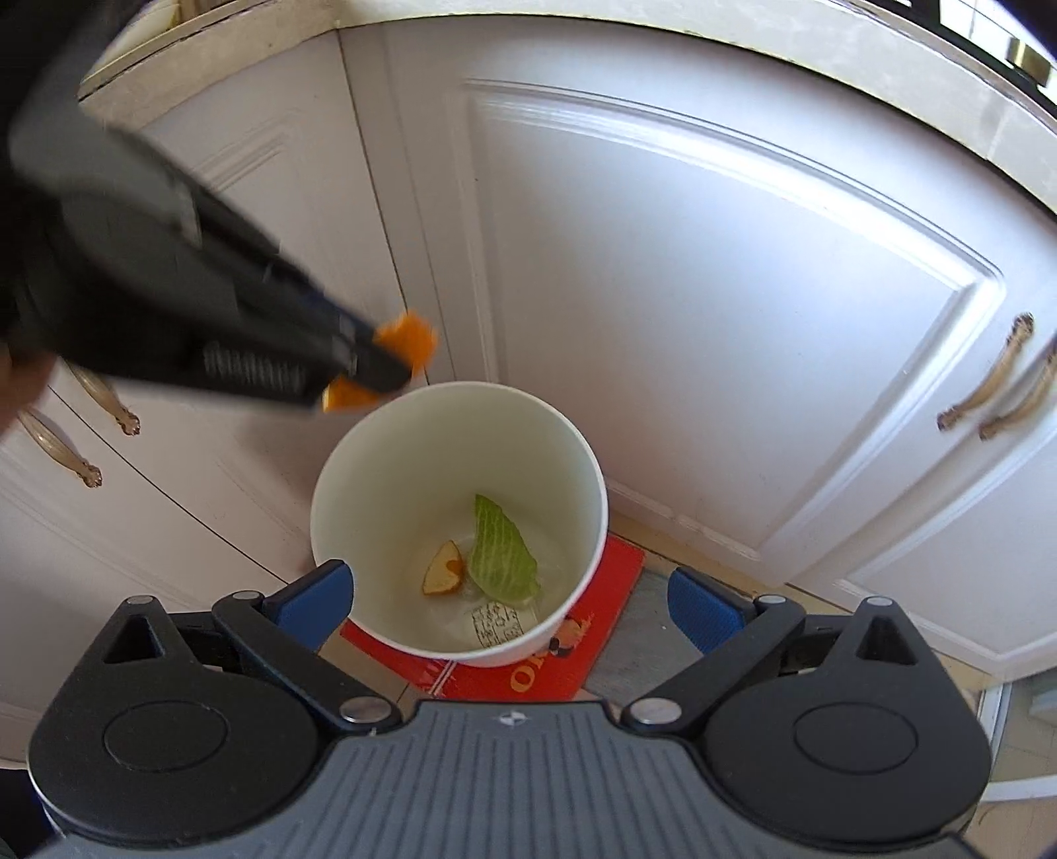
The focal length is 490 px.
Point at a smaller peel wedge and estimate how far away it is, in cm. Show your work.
Location: (444, 570)
Edges: (443, 543), (443, 595)
Size in pixels = 595 − 543 = 52 px
Actual size ≈ 6.6 cm
Distance = focal length × actual size ÷ size in pixels = 490 × 6.6 ÷ 52 = 62.2 cm
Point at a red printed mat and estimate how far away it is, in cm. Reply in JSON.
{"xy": [590, 651], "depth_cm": 59.7}
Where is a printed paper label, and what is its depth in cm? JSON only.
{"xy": [497, 623], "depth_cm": 53.8}
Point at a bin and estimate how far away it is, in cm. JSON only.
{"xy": [582, 463], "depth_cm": 41.4}
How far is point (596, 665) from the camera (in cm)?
72.9
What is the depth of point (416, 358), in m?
0.20
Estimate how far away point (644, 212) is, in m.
0.34
